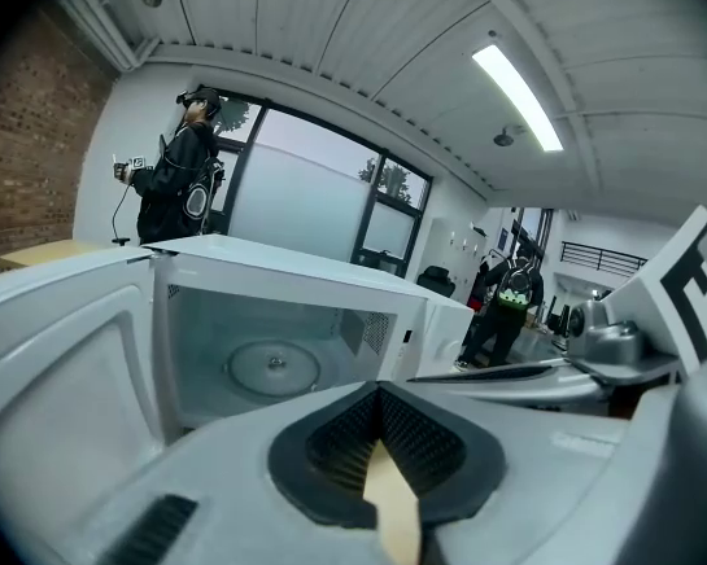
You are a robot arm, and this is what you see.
- less depth (the spot at column 367, row 185 vs the spot at column 349, row 402): The spot at column 349, row 402
- camera-to-spot at column 309, row 167 distance: 2.2 m
- farther one between the spot at column 248, row 382 and the spot at column 322, row 157: The spot at column 322, row 157
